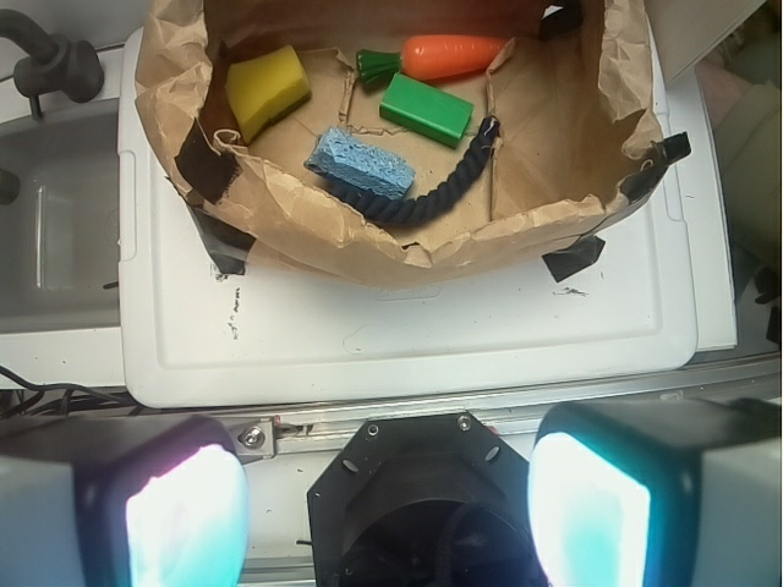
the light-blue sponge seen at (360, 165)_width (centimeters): 3
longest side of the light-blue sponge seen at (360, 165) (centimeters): 6
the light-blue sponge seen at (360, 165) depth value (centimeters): 25
